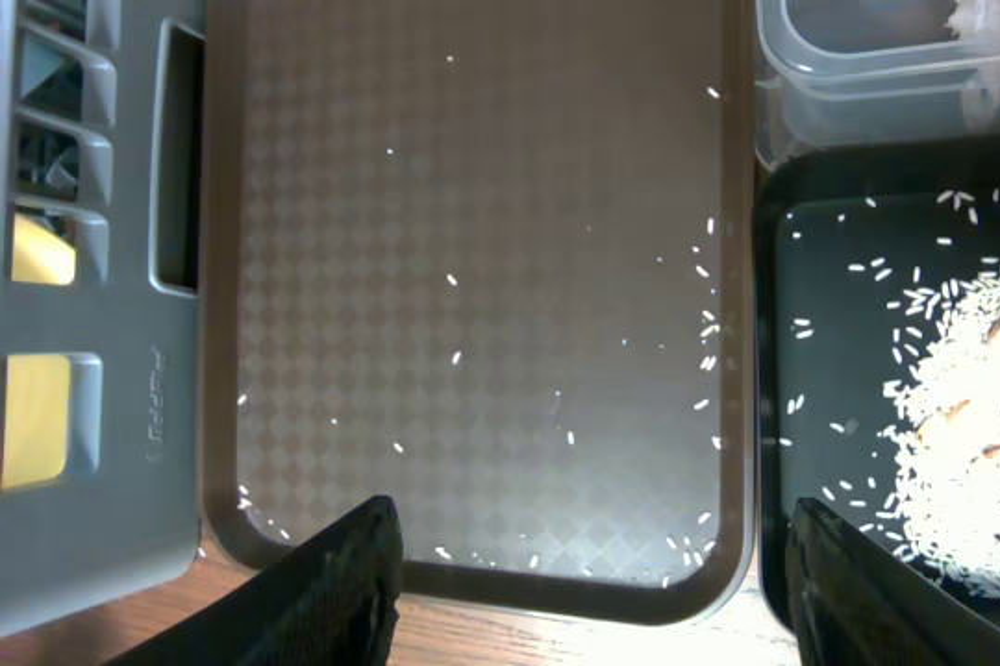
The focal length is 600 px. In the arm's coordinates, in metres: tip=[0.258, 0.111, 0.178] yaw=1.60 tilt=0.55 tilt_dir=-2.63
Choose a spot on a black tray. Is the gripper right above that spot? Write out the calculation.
Black tray: at (834, 367)
Going straight down, the gripper lands at: (699, 429)
Offset right in the picture ≈ 0.057 m
Offset up in the picture ≈ 0.029 m
Picture right, in the arm's axes = (cos(yaw), sin(yaw)) = (cos(1.60), sin(1.60)) = (-0.029, 1.000)
Picture up, in the arm's axes = (-sin(yaw), cos(yaw)) = (-1.000, -0.029)
Move = offset right * picture right + offset up * picture up = 0.057 * (-0.029, 1.000) + 0.029 * (-1.000, -0.029) = (-0.031, 0.056) m
Goal = tip + move = (0.258, 0.111) + (-0.031, 0.056) = (0.227, 0.167) m
Length of the move = sqrt((-0.031)^2 + 0.056^2) = 0.064 m
Lined up (within 0.02 m)? 0.064 >= 0.02, so no
